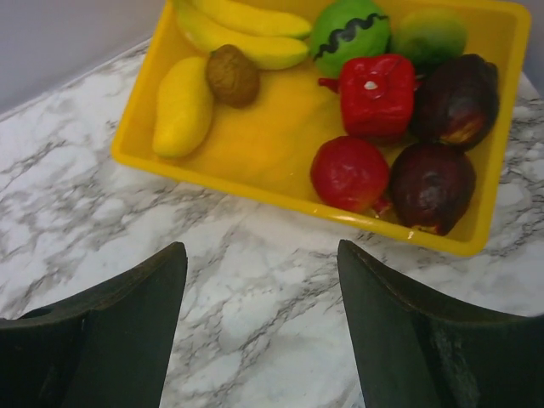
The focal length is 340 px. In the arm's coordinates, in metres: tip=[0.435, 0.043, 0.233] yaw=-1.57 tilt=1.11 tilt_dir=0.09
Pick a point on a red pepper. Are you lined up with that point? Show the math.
Red pepper: at (375, 87)
Where the gripper would land, going straight down: (303, 269)
Error right in the picture ≈ 0.075 m
Error up in the picture ≈ 0.153 m
Picture right, in the arm's axes = (cos(yaw), sin(yaw)) = (cos(-1.57), sin(-1.57)) = (0.001, -1.000)
Picture up, in the arm's axes = (-sin(yaw), cos(yaw)) = (1.000, 0.001)
Move = error right × picture right + error up × picture up = 0.075 × (0.001, -1.000) + 0.153 × (1.000, 0.001) = (0.153, -0.075) m
Target = tip + move = (0.435, 0.043) + (0.153, -0.075) = (0.588, -0.032) m
Distance to move = √(0.153² + (-0.075)²) = 0.170 m
Lined up (within 0.02 m)? 0.170 ≥ 0.02, so no
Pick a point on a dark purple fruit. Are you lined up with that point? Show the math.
Dark purple fruit: at (433, 176)
Where the gripper would land, going straight down: (303, 269)
Error right in the picture ≈ 0.122 m
Error up in the picture ≈ 0.076 m
Picture right, in the arm's axes = (cos(yaw), sin(yaw)) = (cos(-1.57), sin(-1.57)) = (0.001, -1.000)
Picture up, in the arm's axes = (-sin(yaw), cos(yaw)) = (1.000, 0.001)
Move = error right × picture right + error up × picture up = 0.122 × (0.001, -1.000) + 0.076 × (1.000, 0.001) = (0.076, -0.122) m
Target = tip + move = (0.435, 0.043) + (0.076, -0.122) = (0.511, -0.079) m
Distance to move = √(0.076² + (-0.122)²) = 0.144 m
Lined up (within 0.02 m)? 0.144 ≥ 0.02, so no
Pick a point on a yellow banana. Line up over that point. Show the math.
Yellow banana: at (273, 53)
Where the gripper would land, going straight down: (303, 269)
Error right in the picture ≈ -0.023 m
Error up in the picture ≈ 0.234 m
Picture right, in the arm's axes = (cos(yaw), sin(yaw)) = (cos(-1.57), sin(-1.57)) = (0.001, -1.000)
Picture up, in the arm's axes = (-sin(yaw), cos(yaw)) = (1.000, 0.001)
Move = error right × picture right + error up × picture up = -0.023 × (0.001, -1.000) + 0.234 × (1.000, 0.001) = (0.234, 0.023) m
Target = tip + move = (0.435, 0.043) + (0.234, 0.023) = (0.669, 0.066) m
Distance to move = √(0.234² + 0.023²) = 0.235 m
Lined up before moving (within 0.02 m)? 0.235 ≥ 0.02, so no
